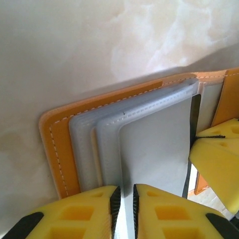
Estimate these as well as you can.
- the card holder @ <56, 144> up/down from approach axis (gripper frame): up 32 mm
- required lateral move for the card holder @ <56, 144>: left
